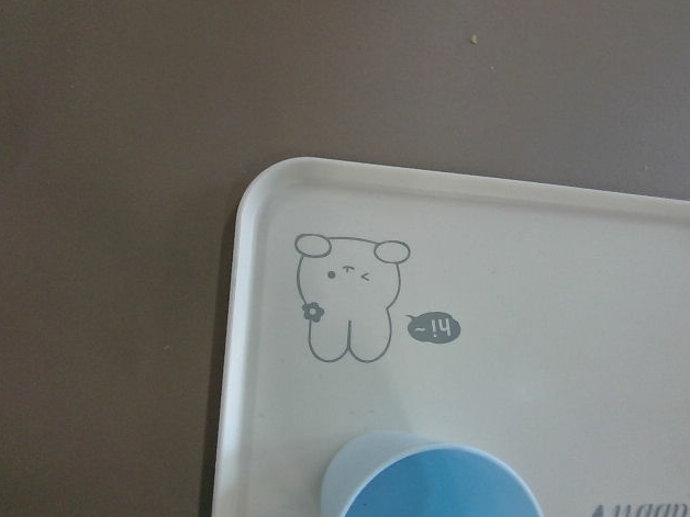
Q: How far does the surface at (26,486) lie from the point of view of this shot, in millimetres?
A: 219
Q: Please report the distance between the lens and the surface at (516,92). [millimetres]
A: 297
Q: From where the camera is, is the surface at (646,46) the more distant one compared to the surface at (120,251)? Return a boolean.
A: True
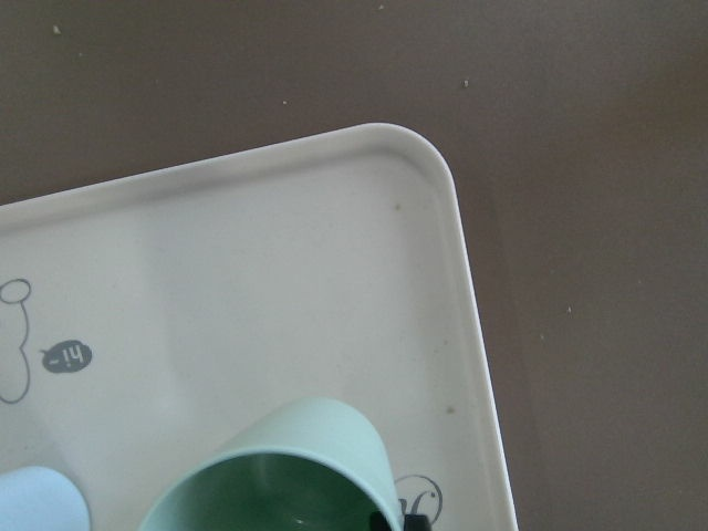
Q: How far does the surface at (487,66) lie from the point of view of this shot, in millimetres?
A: 228
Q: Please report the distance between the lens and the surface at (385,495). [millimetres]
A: 183
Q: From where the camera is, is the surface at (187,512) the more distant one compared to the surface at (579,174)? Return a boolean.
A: False
